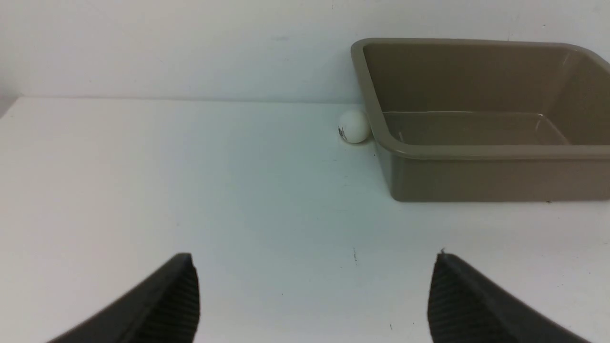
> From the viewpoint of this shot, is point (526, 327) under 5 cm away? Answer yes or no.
No
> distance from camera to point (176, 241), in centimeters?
Around 39.8 cm
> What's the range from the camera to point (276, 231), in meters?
Around 0.415 m
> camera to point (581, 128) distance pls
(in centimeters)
Around 53.3 cm
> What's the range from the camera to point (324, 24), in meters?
Around 0.521 m
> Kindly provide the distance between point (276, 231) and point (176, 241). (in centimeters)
Around 9.3 cm
